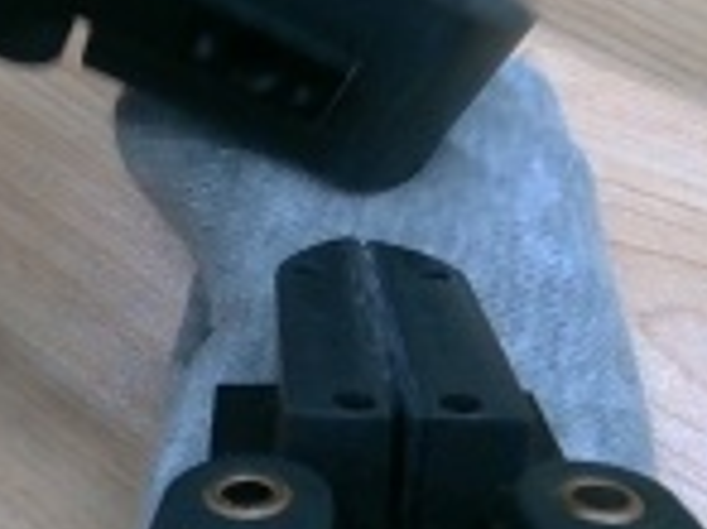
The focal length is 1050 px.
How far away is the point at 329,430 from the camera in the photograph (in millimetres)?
73

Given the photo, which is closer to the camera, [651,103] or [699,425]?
[699,425]

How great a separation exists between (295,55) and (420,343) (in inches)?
1.05

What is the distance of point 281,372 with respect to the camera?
0.078 meters

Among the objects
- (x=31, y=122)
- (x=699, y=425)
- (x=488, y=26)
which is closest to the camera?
(x=488, y=26)

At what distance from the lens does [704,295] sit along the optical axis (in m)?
0.143

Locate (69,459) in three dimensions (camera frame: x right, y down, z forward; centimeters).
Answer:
(-3.5, 2.4, 12.6)

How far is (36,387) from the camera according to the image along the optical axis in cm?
13.3

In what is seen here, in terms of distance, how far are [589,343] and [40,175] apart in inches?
3.68

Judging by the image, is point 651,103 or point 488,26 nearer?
point 488,26

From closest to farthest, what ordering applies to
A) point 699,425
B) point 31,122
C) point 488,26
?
point 488,26, point 699,425, point 31,122

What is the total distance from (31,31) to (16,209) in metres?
0.068

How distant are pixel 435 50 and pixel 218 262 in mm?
27

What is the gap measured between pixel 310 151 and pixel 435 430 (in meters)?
0.033

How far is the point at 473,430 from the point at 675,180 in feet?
0.311

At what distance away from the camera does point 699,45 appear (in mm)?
175

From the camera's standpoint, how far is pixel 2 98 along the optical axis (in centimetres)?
16.7

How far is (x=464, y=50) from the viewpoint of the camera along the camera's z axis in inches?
3.55

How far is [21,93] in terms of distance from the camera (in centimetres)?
16.8

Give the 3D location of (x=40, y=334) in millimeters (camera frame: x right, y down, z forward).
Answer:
(-42, 9, 138)

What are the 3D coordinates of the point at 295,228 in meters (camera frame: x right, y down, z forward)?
(-0.005, -0.003, 0.096)

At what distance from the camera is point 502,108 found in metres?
0.105
